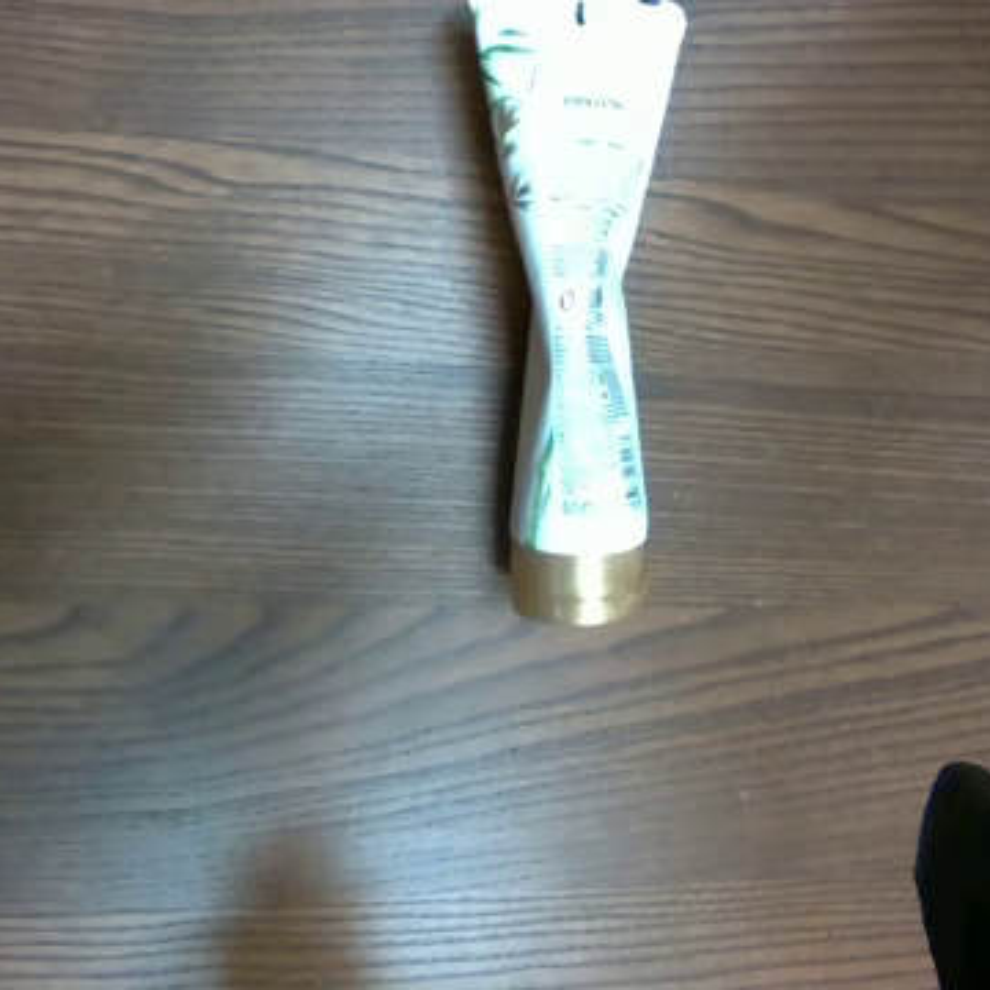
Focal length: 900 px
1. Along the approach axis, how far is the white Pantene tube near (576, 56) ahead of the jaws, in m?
0.245
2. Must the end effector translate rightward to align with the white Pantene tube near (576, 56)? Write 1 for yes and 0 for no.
1
